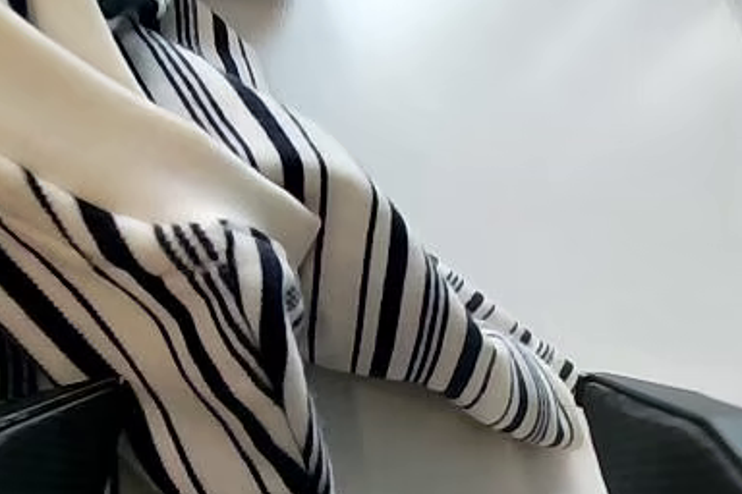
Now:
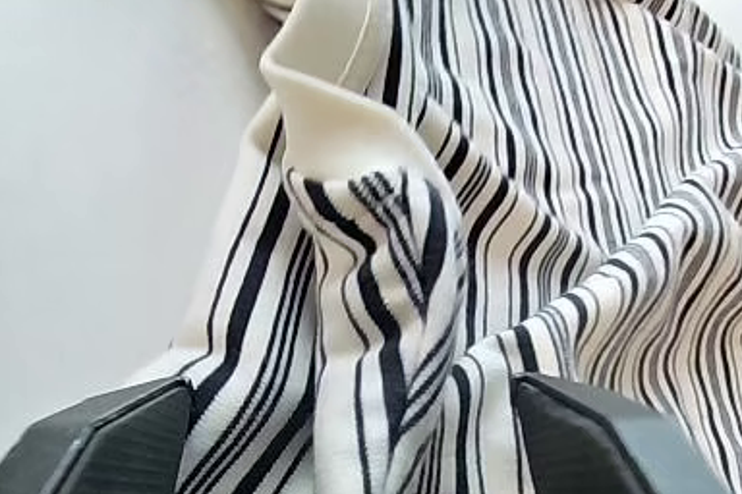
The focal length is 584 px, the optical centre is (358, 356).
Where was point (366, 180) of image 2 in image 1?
moved
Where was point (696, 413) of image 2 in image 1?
out of view
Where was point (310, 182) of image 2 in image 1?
moved
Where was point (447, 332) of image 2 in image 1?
moved
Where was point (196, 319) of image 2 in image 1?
moved
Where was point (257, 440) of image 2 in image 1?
moved
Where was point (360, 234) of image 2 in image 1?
moved
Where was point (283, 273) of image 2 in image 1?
moved
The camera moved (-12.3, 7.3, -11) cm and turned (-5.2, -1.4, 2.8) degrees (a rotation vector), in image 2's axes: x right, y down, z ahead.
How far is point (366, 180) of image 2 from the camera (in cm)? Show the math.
Same point in image 1: it moved, so can't triangulate
Estimated depth ≈ 10.7 cm
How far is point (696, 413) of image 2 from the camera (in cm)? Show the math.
Same point in image 1: out of view, so can't triangulate
Estimated depth ≈ 19.1 cm
